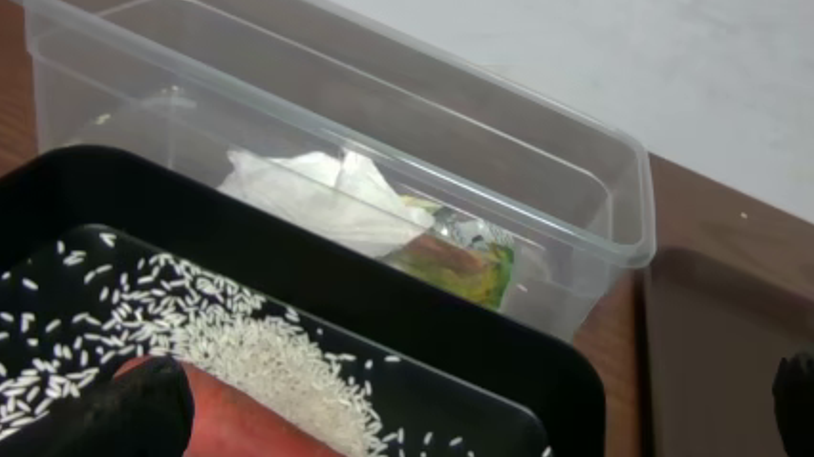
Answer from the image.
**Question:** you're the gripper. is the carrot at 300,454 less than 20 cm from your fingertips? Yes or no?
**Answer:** Yes

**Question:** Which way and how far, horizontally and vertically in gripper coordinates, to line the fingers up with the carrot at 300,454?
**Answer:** 6.4 cm to the left, 11.4 cm down

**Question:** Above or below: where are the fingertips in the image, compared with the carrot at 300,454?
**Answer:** Above

